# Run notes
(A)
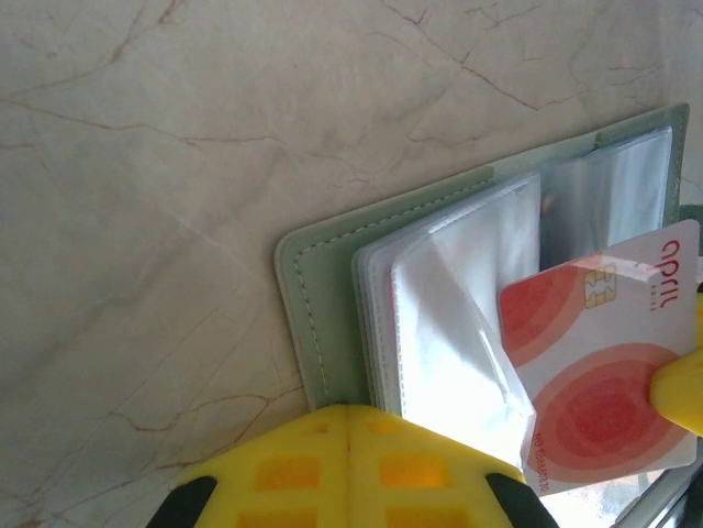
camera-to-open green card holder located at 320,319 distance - 85mm.
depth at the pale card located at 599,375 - 119mm.
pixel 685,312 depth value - 114mm.
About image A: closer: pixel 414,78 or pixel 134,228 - Pixel 134,228.
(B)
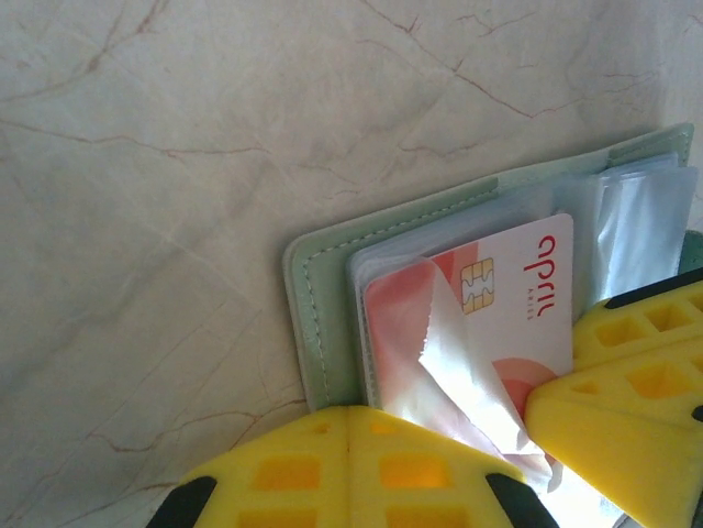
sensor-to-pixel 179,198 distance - 66mm.
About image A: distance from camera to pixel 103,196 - 61mm.
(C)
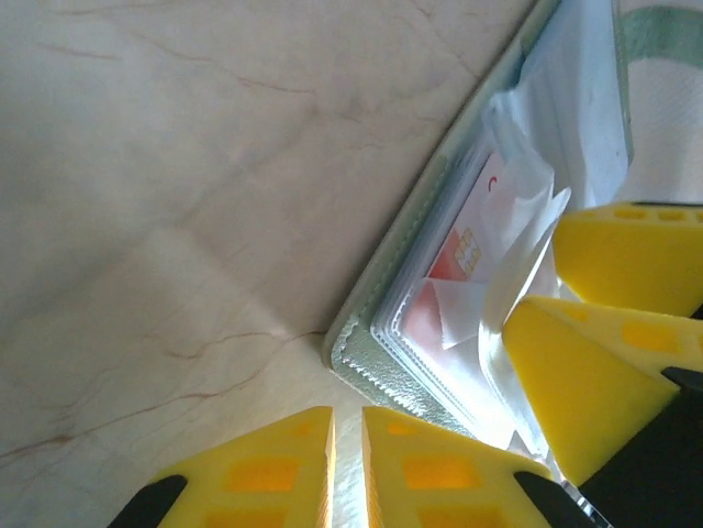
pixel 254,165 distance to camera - 77mm.
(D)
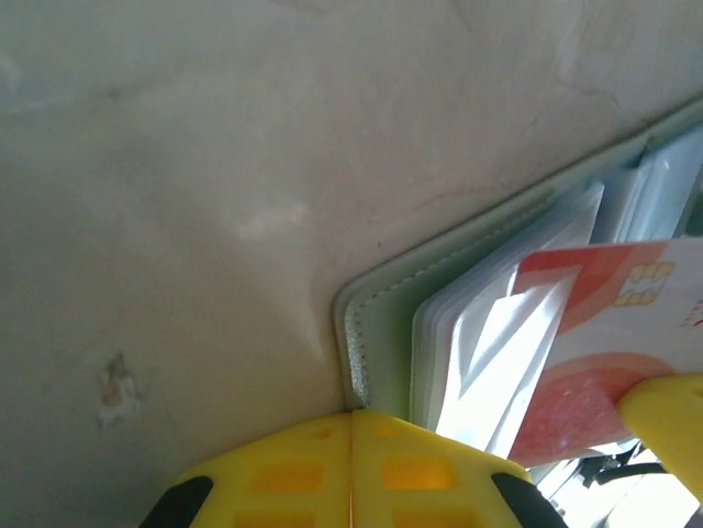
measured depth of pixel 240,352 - 66mm.
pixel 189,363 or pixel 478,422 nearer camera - Pixel 189,363.
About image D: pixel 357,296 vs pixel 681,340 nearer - Pixel 357,296.
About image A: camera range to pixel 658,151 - 141mm.
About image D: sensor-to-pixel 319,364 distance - 78mm.
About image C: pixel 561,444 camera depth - 98mm.
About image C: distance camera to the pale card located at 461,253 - 111mm.
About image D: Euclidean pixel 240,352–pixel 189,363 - 8mm.
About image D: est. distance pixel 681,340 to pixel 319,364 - 83mm.
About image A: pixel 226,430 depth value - 81mm.
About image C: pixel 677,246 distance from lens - 137mm.
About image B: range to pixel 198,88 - 64mm.
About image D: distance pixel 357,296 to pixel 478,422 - 48mm.
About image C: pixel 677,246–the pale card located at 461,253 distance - 81mm.
